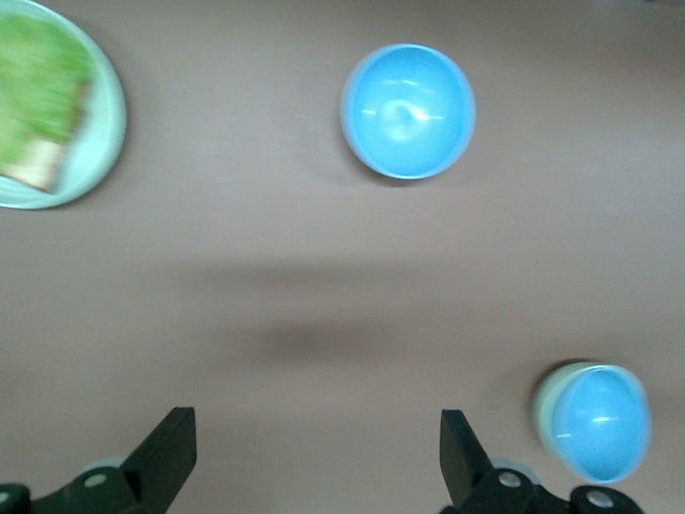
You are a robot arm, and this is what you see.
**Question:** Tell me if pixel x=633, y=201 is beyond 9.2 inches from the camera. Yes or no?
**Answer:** Yes

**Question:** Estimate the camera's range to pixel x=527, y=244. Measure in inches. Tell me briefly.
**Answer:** Somewhere near 20.6 inches.

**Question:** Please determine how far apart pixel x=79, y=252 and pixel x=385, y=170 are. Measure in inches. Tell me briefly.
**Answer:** Looks like 13.7 inches.

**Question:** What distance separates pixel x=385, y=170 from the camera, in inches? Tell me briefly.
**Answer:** 17.8 inches, roughly.

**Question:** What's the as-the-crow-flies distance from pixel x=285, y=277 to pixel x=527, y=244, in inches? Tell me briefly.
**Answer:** Roughly 12.0 inches in a straight line.

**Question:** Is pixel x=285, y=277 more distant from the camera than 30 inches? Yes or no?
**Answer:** No

